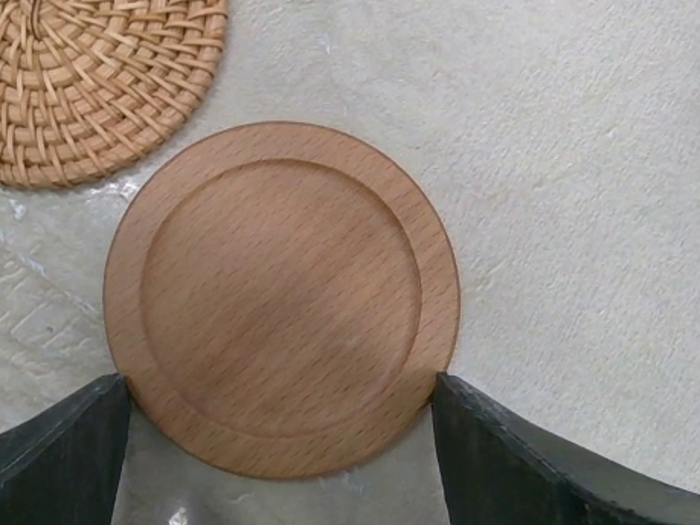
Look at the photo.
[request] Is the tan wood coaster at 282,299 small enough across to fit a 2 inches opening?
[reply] no
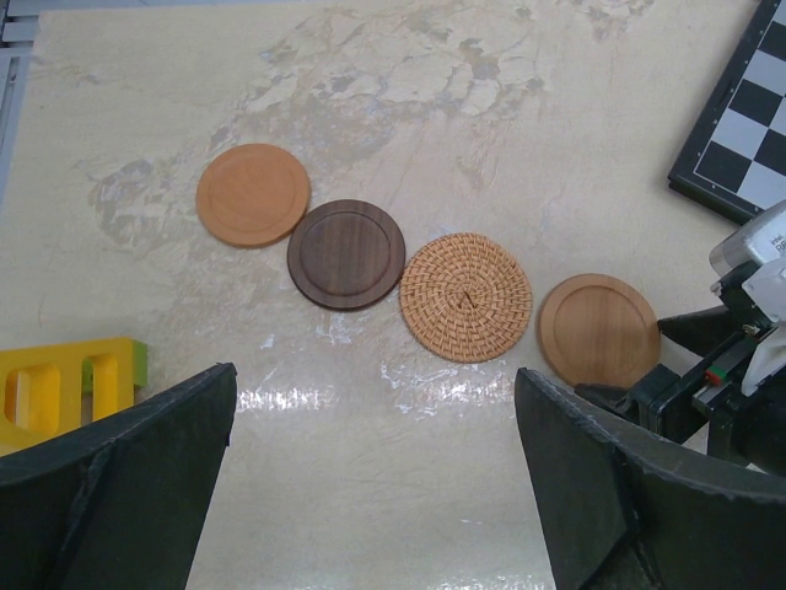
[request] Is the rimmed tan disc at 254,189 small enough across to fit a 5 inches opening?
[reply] yes
